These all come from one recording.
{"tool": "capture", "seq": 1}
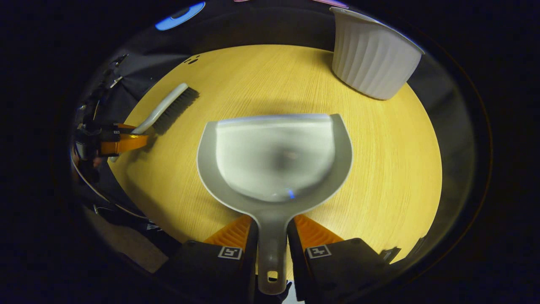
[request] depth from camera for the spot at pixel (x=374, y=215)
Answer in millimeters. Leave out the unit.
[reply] 145
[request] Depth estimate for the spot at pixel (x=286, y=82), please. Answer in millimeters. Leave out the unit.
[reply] 225
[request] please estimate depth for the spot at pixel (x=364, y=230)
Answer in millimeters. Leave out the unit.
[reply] 143
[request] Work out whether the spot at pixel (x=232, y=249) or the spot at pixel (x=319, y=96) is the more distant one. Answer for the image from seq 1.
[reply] spot at pixel (x=319, y=96)
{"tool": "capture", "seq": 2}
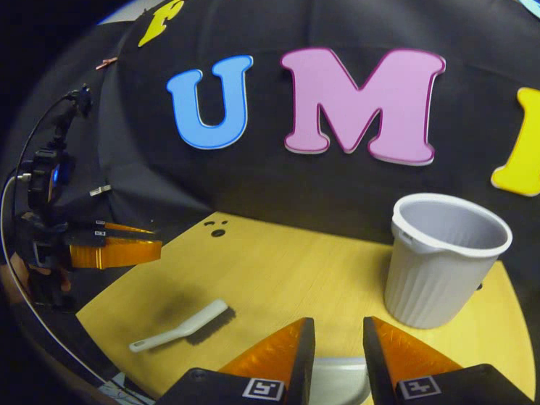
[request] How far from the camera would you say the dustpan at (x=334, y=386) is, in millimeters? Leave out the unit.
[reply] 227
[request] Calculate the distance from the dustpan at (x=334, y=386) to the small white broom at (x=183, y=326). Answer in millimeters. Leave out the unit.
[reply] 258
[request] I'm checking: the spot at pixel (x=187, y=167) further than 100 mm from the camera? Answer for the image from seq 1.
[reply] yes
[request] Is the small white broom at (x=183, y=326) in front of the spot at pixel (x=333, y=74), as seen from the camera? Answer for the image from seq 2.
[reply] yes
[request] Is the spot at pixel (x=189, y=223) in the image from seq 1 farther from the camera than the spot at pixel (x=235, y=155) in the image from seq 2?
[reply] no
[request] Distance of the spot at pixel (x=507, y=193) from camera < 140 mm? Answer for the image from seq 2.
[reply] no
